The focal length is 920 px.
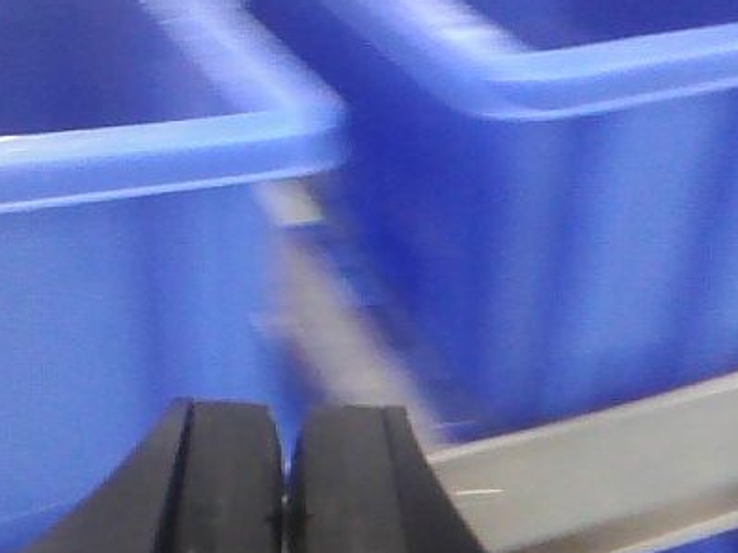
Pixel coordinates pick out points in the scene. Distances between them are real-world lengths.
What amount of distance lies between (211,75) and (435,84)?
8.3cm

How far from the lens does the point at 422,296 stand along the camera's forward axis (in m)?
0.421

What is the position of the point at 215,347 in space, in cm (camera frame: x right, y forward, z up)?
(-5.0, 29.8, -2.3)

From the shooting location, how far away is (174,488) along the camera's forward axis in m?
0.098

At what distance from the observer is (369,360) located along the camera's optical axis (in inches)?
16.92

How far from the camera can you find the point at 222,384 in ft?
1.022

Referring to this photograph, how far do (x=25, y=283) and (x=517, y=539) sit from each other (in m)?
0.248

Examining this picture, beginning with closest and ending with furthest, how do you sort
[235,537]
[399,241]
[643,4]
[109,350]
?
[235,537]
[109,350]
[399,241]
[643,4]

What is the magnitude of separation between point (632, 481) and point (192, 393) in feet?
0.701

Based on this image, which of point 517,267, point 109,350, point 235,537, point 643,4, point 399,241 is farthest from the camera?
point 643,4

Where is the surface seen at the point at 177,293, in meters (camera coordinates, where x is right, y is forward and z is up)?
(-0.058, 0.277, -0.005)

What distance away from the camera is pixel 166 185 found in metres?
0.251

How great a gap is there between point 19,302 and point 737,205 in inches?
10.26

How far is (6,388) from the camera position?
0.270 metres

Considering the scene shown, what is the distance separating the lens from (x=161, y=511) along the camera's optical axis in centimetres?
9.2

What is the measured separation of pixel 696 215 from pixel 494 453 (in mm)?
120

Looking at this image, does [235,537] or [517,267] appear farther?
[517,267]

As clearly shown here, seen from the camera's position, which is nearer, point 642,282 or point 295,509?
point 295,509

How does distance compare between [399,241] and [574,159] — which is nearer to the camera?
[574,159]

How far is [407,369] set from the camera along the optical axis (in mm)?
424

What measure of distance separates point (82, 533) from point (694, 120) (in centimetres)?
28.9

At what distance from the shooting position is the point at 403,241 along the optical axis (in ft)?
1.408

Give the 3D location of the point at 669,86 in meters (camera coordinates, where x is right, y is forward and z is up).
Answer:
(0.096, 0.312, 0.062)
